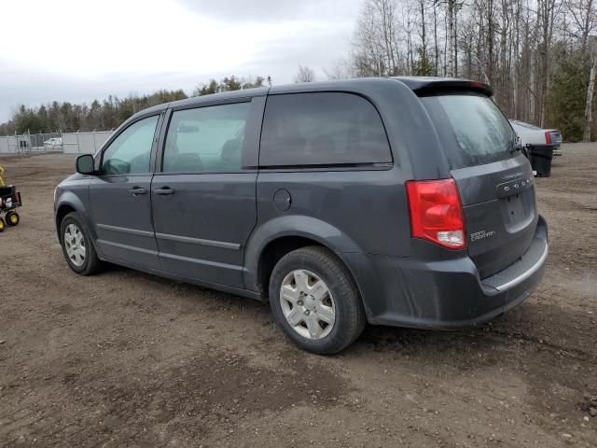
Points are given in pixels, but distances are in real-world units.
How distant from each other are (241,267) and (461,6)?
22.5 meters

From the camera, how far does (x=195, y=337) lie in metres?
3.84

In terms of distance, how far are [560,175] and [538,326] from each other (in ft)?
35.1

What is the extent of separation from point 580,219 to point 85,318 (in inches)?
267

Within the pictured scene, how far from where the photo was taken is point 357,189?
3.01 m

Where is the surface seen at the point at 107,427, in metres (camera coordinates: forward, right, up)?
(2.73, -1.05, -1.12)

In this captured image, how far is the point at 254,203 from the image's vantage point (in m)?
3.54

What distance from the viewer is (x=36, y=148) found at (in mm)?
41375

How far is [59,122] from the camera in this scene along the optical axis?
7450cm

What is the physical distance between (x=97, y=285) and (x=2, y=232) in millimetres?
4390

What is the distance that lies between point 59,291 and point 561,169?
45.8 feet

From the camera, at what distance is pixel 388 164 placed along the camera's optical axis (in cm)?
293

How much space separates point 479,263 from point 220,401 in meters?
1.73

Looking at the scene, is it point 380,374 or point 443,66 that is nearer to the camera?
point 380,374

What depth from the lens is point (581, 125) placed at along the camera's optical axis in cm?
3117

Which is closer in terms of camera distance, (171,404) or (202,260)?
(171,404)

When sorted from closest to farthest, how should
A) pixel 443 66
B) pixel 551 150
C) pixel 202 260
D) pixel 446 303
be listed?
1. pixel 446 303
2. pixel 202 260
3. pixel 551 150
4. pixel 443 66

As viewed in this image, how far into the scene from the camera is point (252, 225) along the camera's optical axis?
11.8ft

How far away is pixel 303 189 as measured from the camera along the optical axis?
3.26 metres

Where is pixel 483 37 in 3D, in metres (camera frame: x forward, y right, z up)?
(33.72, 12.55, 12.61)

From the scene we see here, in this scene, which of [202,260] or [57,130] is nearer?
[202,260]

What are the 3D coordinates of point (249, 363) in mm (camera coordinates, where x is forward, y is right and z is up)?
(3375, -332, -946)

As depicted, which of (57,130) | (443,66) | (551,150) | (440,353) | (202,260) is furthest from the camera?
(57,130)
